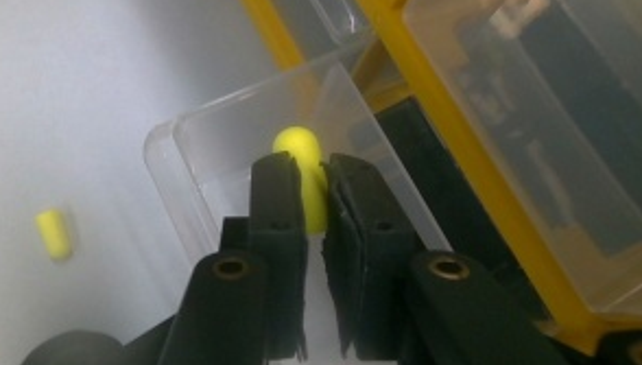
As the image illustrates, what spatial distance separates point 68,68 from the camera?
0.26 m

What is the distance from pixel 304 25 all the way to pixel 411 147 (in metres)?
0.09

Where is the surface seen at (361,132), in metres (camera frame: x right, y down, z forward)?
(0.015, -0.019, 0.183)

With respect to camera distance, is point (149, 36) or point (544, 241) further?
point (149, 36)

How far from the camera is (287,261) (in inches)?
2.90

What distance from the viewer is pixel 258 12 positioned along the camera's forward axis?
0.871 ft

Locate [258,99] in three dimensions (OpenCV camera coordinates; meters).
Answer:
(-0.023, -0.030, 0.169)

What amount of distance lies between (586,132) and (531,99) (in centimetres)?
1.7

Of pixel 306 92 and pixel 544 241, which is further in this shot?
pixel 306 92

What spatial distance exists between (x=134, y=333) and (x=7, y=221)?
88mm

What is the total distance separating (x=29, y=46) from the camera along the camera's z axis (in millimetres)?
255

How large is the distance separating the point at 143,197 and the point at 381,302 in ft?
0.67

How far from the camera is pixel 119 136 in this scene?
0.25m

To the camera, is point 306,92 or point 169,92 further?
point 169,92

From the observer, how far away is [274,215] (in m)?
0.07

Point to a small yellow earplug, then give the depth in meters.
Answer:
(306, 169), 0.092 meters

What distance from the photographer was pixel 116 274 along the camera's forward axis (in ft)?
0.77

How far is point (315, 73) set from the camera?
0.579ft
